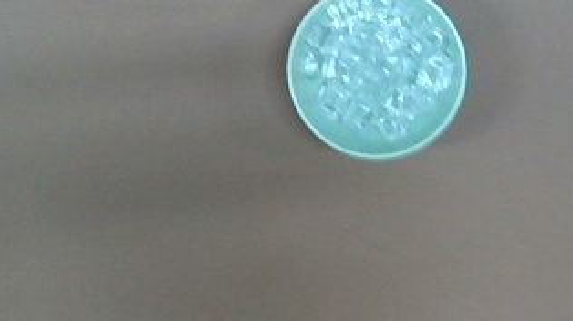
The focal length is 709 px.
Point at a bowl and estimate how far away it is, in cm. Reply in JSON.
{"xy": [296, 69], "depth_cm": 53.9}
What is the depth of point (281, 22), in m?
0.573
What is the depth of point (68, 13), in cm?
57.5
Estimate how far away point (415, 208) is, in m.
0.607
